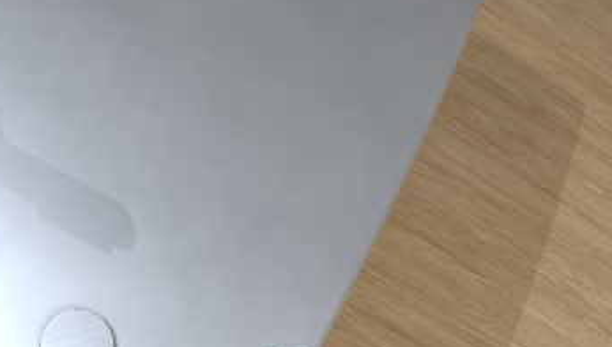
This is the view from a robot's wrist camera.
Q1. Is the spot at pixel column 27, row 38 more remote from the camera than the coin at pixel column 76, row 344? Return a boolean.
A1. True

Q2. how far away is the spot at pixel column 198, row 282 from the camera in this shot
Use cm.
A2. Approximately 22.2 cm

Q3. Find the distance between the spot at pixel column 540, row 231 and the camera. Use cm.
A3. Approximately 104.1 cm

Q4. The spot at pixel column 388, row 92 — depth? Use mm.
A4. Approximately 271 mm

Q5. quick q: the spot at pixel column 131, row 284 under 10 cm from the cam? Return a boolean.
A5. False

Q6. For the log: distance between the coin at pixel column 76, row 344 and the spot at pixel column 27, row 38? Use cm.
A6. Approximately 12.2 cm

